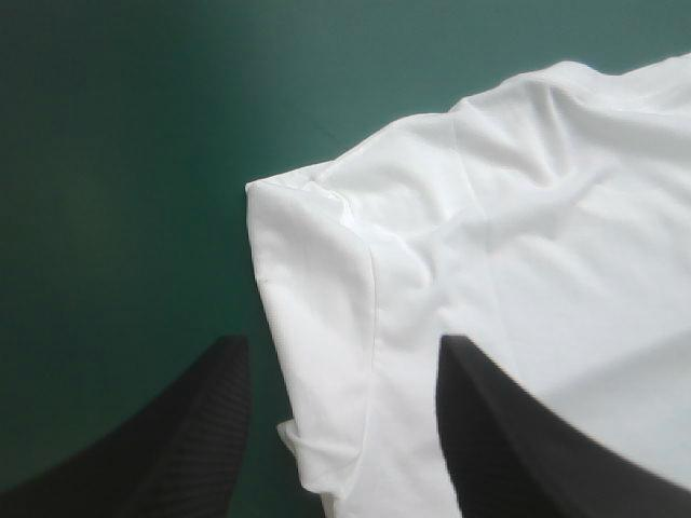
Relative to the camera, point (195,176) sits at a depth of 40.1 centimeters.
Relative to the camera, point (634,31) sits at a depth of 41.9 centimeters.
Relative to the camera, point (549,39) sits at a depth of 42.1 centimeters.
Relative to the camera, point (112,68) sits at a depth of 43.5 centimeters.
